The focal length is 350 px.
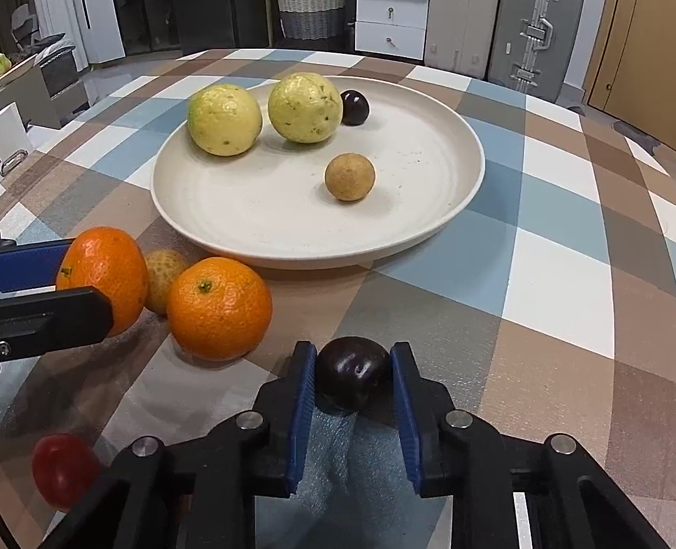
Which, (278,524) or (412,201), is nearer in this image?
(278,524)

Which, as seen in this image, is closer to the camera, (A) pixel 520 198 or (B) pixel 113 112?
(A) pixel 520 198

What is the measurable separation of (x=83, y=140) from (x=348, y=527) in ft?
1.391

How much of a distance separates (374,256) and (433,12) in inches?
66.12

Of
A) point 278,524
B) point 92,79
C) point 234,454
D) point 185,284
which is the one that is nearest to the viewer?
point 234,454

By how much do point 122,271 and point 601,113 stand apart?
2396 mm

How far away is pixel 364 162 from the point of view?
186mm

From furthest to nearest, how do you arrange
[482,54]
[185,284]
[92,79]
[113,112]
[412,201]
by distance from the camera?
[92,79], [482,54], [113,112], [412,201], [185,284]

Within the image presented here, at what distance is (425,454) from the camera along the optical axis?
6.8 cm

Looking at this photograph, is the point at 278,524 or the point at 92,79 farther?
the point at 92,79

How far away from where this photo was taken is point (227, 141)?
0.210 metres

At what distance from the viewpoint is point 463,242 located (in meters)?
0.182

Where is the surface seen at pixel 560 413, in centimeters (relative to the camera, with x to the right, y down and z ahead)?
(9.6, 6.1, 12.0)

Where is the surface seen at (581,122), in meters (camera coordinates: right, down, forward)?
(0.279, -0.176, 0.301)

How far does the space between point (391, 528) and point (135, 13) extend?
315.8cm

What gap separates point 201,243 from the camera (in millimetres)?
149

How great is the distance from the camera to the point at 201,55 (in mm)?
433

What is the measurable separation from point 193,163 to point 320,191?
0.308ft

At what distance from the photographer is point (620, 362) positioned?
0.131 meters

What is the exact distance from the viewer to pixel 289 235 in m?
0.183

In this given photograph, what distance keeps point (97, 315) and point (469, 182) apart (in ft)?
0.613

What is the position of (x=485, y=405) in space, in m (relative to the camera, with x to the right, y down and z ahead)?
(0.060, 0.054, 0.127)

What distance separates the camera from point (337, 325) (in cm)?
15.3
